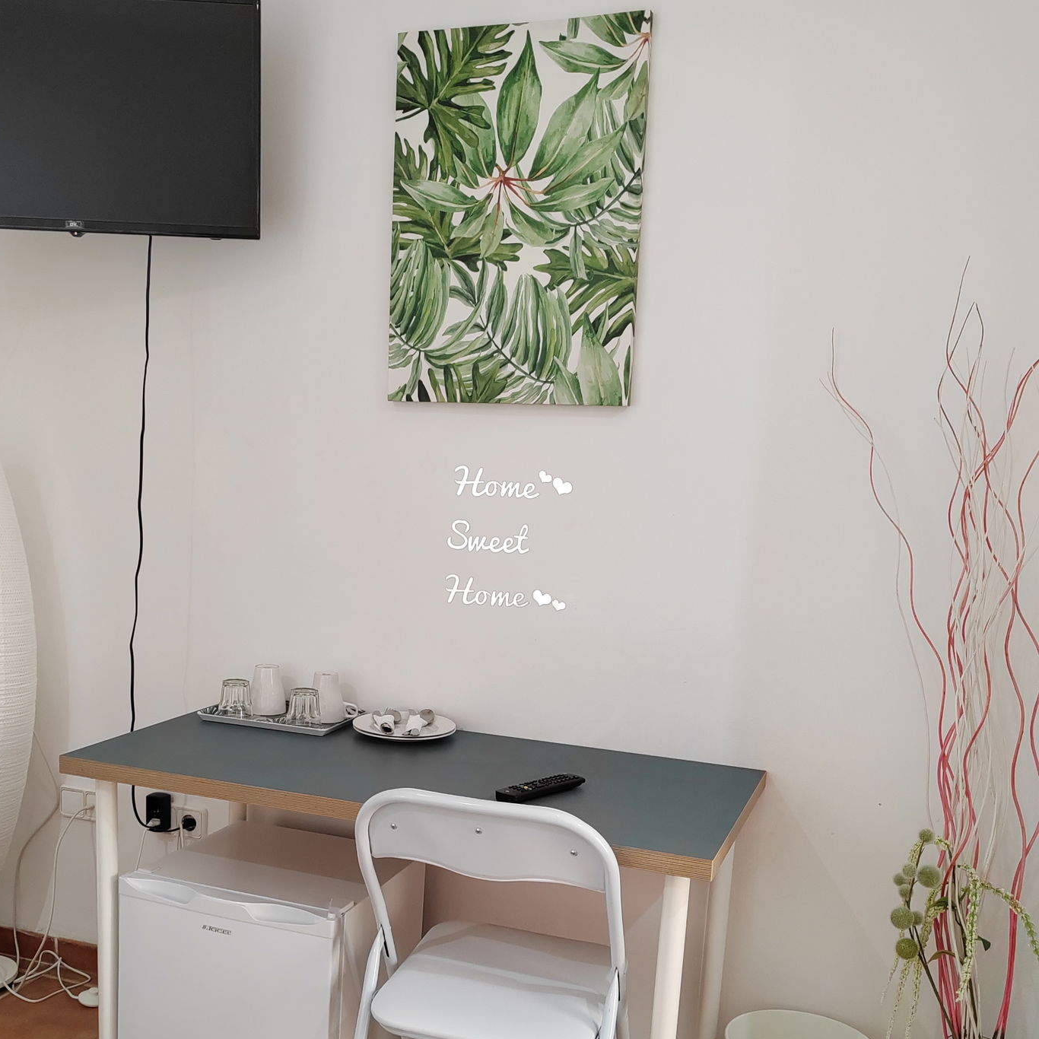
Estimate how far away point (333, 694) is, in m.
2.66
